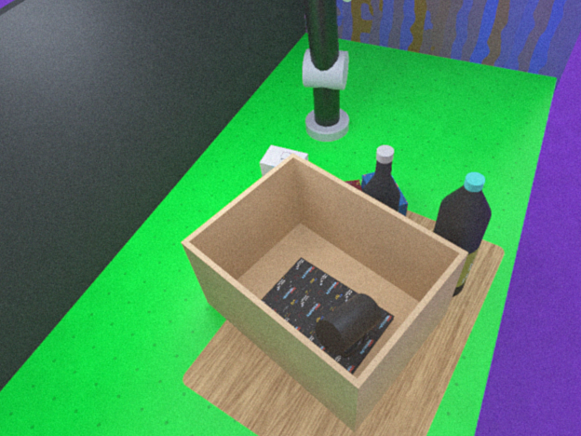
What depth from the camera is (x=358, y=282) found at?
39.59 inches

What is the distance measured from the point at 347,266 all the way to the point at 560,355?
3.399ft

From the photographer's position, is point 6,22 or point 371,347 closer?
point 6,22

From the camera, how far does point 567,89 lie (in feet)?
8.152

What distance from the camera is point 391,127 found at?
4.352 feet

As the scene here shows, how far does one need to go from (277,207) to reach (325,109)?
1.248 feet

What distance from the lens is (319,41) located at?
107.2cm

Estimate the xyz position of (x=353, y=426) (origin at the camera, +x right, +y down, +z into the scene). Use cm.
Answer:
(10.8, 35.7, 79.5)

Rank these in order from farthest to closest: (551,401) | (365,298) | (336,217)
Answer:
1. (551,401)
2. (336,217)
3. (365,298)

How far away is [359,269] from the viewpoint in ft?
3.367

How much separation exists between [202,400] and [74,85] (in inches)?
24.99

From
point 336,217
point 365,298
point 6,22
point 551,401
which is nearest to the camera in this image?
point 6,22

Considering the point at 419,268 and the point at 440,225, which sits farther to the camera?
the point at 419,268

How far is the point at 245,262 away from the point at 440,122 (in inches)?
28.01

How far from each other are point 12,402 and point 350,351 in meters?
0.662

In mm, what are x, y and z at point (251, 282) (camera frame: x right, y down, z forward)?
(-86, 143, 1027)

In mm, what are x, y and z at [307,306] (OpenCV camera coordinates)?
(36, 183, 966)

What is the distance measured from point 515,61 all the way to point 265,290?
1.071 metres

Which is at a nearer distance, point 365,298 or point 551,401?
point 365,298

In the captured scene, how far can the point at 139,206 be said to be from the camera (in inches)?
44.64

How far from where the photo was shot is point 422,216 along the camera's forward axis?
111.0cm

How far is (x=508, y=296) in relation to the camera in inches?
68.62

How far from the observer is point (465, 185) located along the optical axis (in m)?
0.766
